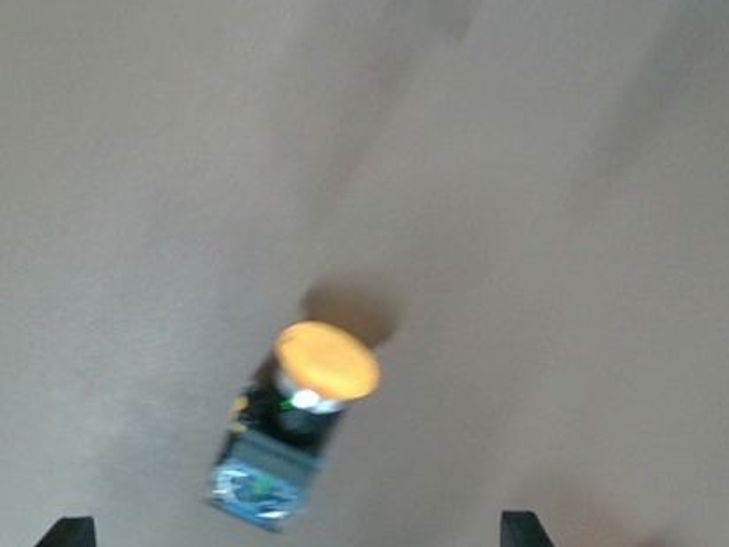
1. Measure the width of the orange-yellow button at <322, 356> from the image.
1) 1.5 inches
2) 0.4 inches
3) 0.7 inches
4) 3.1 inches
1
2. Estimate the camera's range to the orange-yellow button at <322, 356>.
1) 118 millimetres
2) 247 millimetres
2
